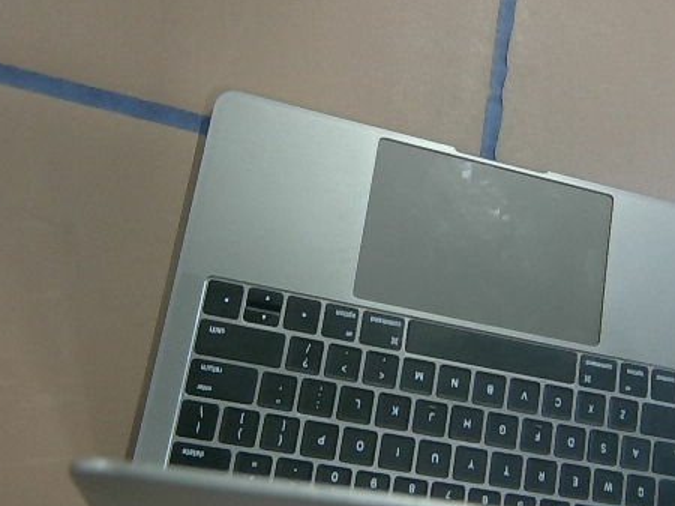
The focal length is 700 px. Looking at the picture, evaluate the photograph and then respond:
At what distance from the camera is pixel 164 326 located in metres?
0.331

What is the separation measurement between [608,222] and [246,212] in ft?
0.648

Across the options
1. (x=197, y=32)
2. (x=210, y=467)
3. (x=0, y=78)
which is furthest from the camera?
(x=197, y=32)

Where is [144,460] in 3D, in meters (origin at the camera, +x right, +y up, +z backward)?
(-0.086, -0.092, -0.312)

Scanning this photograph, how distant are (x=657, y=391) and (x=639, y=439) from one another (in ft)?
0.092

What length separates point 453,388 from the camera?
346mm

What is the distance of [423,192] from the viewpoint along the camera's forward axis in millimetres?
362

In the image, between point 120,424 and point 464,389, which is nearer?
point 120,424

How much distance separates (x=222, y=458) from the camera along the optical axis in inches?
12.52

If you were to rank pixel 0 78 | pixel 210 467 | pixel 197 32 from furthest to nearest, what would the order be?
pixel 197 32 → pixel 0 78 → pixel 210 467

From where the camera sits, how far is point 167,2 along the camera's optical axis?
1.184 ft

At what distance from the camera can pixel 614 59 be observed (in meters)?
0.411

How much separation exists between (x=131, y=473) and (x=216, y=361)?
0.156 meters

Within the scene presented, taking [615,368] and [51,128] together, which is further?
[615,368]

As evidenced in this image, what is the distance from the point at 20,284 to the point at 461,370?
21.3 cm

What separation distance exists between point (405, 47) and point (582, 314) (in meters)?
0.174

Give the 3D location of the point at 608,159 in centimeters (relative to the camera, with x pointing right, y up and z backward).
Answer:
(15.6, 5.4, -39.7)

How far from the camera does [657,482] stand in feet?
1.179

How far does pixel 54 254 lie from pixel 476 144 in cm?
22.3

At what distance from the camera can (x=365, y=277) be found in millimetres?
347

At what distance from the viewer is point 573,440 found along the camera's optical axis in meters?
0.353

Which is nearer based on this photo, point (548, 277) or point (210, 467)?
point (210, 467)

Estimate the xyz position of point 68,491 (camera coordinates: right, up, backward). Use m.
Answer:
(-0.119, -0.105, -0.311)
